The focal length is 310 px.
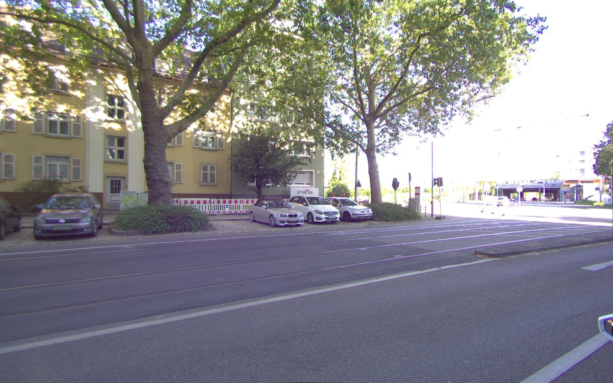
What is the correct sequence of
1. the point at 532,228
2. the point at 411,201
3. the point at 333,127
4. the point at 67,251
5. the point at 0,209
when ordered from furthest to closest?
the point at 411,201, the point at 333,127, the point at 532,228, the point at 0,209, the point at 67,251

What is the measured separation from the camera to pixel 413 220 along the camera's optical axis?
18709 mm

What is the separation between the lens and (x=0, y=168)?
19870mm

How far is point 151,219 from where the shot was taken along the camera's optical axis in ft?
41.9

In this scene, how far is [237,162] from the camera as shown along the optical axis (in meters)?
27.9

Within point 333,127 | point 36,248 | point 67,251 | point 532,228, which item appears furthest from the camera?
point 333,127

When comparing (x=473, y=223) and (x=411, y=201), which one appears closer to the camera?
(x=473, y=223)

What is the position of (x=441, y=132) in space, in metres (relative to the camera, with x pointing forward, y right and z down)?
(23.41, 9.86, -4.35)

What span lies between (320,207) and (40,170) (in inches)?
748

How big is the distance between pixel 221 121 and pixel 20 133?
44.0 ft

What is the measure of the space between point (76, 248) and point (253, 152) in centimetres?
1731

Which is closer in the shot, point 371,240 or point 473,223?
point 371,240

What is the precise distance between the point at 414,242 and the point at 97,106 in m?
23.8

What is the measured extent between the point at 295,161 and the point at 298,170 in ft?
2.85

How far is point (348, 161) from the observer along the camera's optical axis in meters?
68.5

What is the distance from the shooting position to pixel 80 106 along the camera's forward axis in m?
22.1

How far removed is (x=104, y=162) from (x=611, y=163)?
6197 cm

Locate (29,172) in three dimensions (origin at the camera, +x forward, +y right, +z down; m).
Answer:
(20.64, -18.32, -1.34)

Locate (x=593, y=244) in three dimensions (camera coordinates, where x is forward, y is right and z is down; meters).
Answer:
(9.41, 8.52, 1.45)

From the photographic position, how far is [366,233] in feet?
38.0

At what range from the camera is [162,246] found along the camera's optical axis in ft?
27.4

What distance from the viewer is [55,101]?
2138 centimetres

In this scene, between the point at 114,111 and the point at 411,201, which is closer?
the point at 411,201
